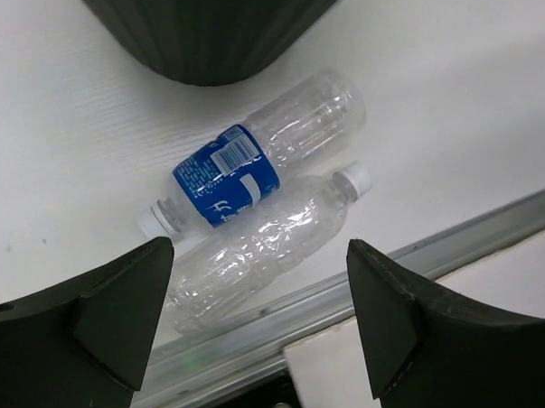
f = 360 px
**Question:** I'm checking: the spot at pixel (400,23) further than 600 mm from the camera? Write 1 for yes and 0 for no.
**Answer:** 0

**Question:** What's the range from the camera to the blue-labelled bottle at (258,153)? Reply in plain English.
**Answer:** Depth: 276 mm.

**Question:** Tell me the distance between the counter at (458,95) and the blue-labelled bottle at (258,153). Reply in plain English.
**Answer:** Best guess: 242 mm.

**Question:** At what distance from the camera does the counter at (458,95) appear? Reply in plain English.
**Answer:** 374 mm or so.

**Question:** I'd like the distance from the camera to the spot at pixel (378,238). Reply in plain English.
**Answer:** That's 370 mm.

